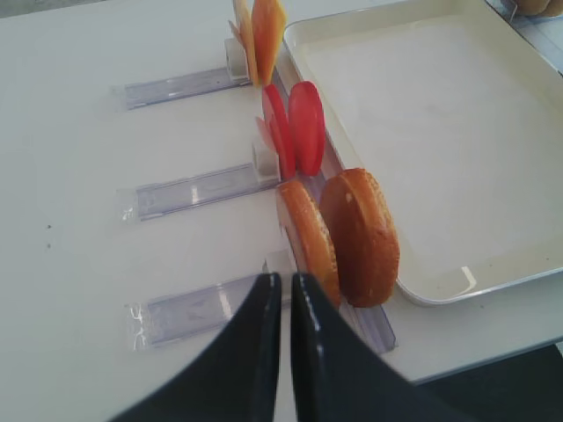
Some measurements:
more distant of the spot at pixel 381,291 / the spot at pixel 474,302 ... spot at pixel 474,302
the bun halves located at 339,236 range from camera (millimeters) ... 302
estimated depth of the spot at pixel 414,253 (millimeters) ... 354
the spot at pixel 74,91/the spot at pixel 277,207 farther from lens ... spot at pixel 74,91
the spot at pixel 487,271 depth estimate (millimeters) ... 343
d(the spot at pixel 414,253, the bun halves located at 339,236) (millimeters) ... 89
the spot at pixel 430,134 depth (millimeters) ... 429
